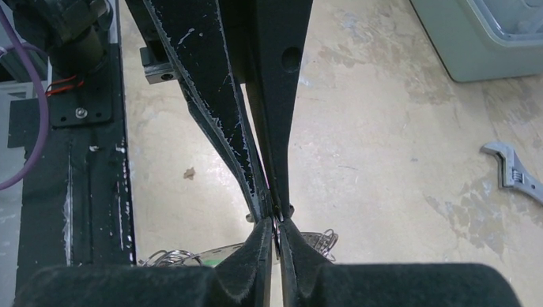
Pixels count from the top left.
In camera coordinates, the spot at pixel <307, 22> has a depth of 11.4 centimeters.
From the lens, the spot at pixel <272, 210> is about 15.7 centimeters away.
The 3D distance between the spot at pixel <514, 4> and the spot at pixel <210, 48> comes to 46.2 centimeters.
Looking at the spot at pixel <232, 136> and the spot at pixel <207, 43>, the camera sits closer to the spot at pixel <207, 43>.
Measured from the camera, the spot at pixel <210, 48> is 11.1 centimeters away.
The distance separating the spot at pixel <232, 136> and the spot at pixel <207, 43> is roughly 3.7 centimeters.
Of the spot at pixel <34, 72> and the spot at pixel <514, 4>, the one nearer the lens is the spot at pixel <34, 72>.
